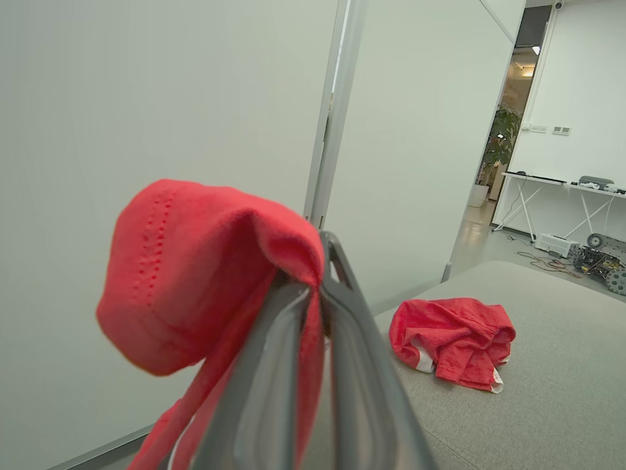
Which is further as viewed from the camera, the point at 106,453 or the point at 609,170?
the point at 609,170

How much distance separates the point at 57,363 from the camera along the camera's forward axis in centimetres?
45.9

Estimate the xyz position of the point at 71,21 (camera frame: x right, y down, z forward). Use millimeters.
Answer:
(-277, -246, 337)

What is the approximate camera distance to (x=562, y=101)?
10.569 feet

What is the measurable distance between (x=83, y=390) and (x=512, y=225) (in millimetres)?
4292

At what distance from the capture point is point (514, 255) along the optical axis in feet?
10.02

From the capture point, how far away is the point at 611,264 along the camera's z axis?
8.122ft

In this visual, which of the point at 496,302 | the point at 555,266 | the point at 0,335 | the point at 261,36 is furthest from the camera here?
the point at 555,266

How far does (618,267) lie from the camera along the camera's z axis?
2418 mm

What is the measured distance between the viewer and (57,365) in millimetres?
460

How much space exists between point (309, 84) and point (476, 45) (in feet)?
2.59

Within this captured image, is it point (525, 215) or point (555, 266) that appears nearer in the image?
point (555, 266)

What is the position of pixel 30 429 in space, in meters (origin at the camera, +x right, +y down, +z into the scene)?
(-0.432, 0.299, 0.460)

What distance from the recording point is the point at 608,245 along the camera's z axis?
2537 millimetres

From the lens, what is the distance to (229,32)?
1.546 ft

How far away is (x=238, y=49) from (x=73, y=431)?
2.253 feet

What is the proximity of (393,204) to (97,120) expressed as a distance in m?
0.82
